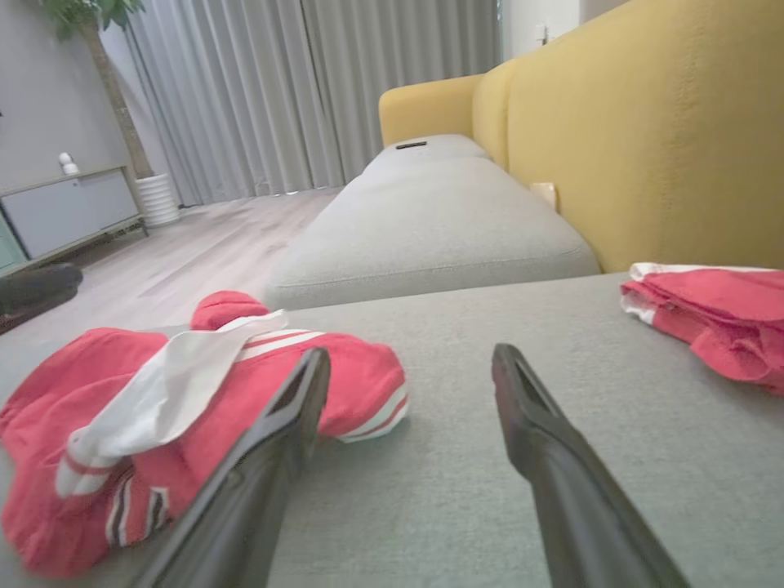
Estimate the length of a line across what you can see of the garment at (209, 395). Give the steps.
Actual size ~ 20.4 cm
Edge pixels: (12, 484), (343, 335)
Size in pixels = sqrt((343 - 12)**2 + (484 - 335)**2) = 363 px
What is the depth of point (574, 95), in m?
0.74
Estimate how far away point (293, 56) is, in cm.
325.2
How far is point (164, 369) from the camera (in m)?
0.18
